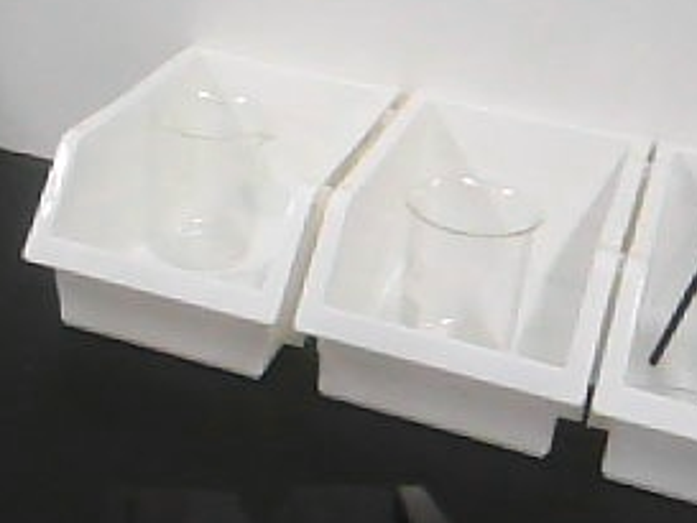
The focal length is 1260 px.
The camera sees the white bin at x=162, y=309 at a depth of 707 mm.
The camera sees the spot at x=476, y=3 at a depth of 805 mm.
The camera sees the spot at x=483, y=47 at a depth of 816 mm.
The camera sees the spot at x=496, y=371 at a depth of 645 mm.
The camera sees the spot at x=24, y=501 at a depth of 604 mm.
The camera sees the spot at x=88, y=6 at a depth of 886 mm.
